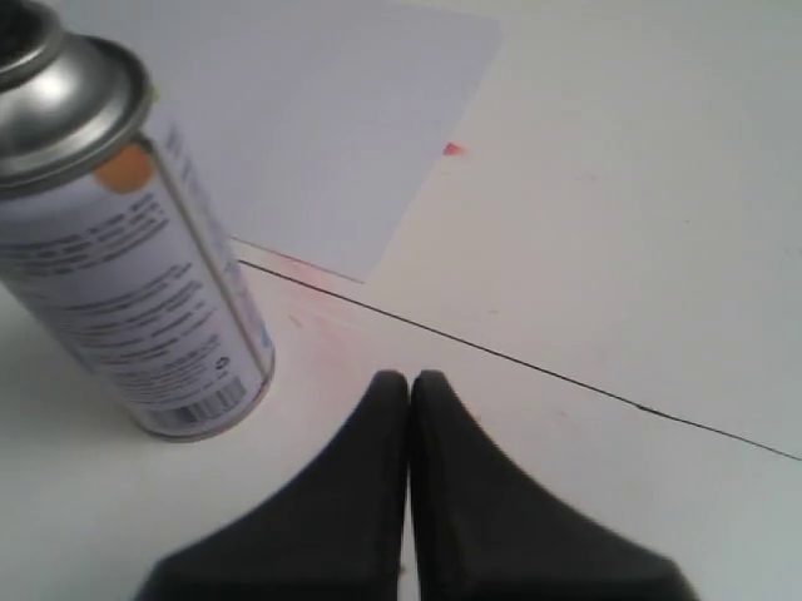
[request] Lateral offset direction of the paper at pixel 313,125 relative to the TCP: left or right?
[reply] Left
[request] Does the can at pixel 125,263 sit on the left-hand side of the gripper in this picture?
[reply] Yep
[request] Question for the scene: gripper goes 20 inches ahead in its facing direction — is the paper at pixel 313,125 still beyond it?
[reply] Nope
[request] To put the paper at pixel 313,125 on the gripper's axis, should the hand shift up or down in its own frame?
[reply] Up
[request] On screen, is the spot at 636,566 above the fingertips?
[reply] Nope
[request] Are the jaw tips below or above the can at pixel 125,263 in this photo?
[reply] Below
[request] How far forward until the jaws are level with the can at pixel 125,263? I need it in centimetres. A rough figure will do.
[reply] Roughly 5 centimetres
